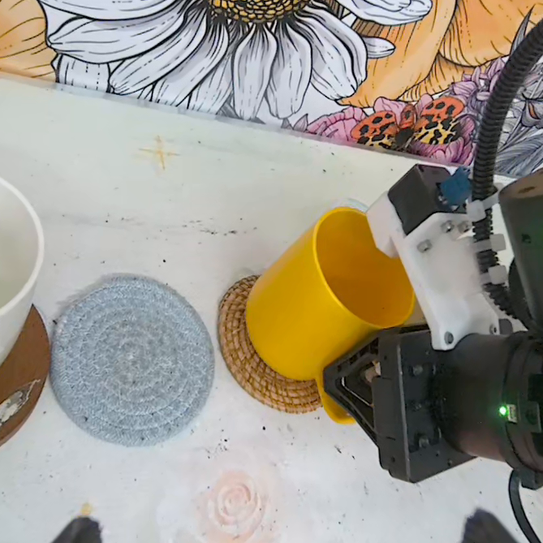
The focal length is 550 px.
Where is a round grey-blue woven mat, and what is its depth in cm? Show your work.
Pixel: (132, 359)
Endpoints: (131, 446), (135, 275)
Size in the image = √((135 - 131)² + (446 - 275)²) = 171 px
True size ≈ 10.8 cm
Depth = focal length · true size / size in the image = 550 · 10.8 / 171 = 34.7 cm
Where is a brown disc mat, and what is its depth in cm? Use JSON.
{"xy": [10, 396], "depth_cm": 29.9}
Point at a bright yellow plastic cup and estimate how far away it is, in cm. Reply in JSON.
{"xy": [317, 295], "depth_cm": 32.2}
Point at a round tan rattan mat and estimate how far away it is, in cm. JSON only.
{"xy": [248, 359], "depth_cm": 38.9}
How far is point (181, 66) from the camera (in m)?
0.51
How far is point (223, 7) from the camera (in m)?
0.47
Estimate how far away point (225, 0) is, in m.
0.46
